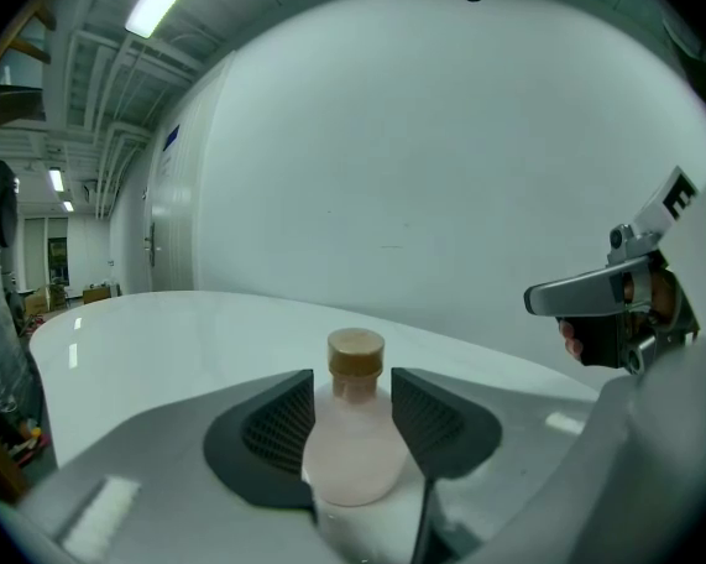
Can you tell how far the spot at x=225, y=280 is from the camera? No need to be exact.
Somewhere near 62 centimeters.
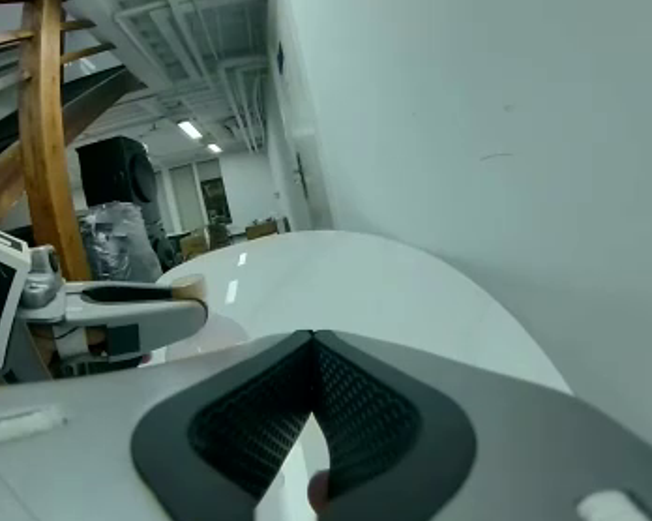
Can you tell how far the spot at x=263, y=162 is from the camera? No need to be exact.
Somewhere near 375 centimeters.
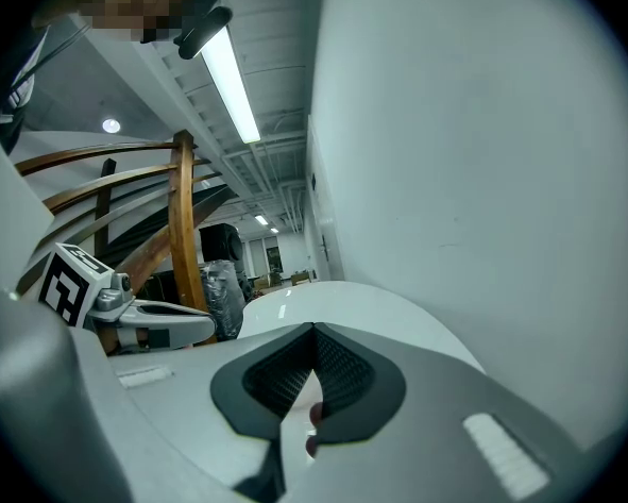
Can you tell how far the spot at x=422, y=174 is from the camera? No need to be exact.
Somewhere near 29 centimeters.
